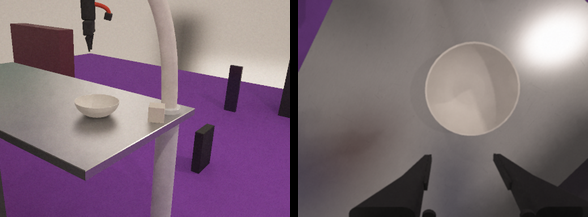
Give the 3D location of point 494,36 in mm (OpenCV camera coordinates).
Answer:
(97, -136, 302)

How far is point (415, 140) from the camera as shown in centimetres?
35.5

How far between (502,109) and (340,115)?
339 mm

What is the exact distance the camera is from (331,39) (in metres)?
0.32

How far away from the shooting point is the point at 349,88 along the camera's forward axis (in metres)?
0.34

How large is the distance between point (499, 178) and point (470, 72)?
0.25m

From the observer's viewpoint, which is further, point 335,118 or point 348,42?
point 335,118

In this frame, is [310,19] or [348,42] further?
[310,19]

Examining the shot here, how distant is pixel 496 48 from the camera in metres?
0.26

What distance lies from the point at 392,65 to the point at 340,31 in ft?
0.38

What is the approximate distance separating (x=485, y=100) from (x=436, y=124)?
0.368ft

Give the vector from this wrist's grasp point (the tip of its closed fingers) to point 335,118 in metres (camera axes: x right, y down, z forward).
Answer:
(-0.250, -0.011, 0.241)

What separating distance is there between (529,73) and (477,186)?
0.892ft

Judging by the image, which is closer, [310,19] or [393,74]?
[393,74]

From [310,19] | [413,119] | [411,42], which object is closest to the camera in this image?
[411,42]

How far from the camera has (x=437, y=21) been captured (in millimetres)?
301

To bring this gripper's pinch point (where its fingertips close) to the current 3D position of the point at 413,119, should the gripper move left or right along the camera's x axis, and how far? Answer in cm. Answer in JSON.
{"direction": "left", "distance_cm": 7.6}

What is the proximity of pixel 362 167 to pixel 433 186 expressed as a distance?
172mm

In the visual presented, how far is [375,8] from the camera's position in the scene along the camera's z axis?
11.86 inches

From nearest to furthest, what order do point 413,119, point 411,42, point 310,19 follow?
point 411,42
point 413,119
point 310,19

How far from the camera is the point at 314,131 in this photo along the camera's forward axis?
0.36 meters

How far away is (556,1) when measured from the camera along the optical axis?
0.28m

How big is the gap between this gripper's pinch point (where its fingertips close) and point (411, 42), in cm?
26.7

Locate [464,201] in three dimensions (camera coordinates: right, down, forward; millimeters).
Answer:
(52, 222, 384)

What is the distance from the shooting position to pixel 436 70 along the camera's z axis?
0.29m

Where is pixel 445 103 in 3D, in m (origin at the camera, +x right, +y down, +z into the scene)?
(0.005, -0.011, 0.322)
